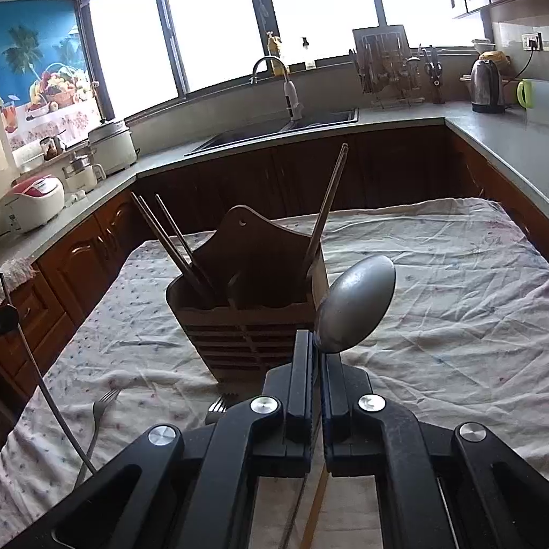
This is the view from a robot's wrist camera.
| estimated 3D distance, the fork at [100, 405] to the wooden utensil holder at [252, 260] | 28.5 cm |
| the fork at [100, 405]-the metal spoon at [356, 303] closer to camera | the metal spoon |
| the metal spoon at [356, 303] longest dimension | 3.7 cm |
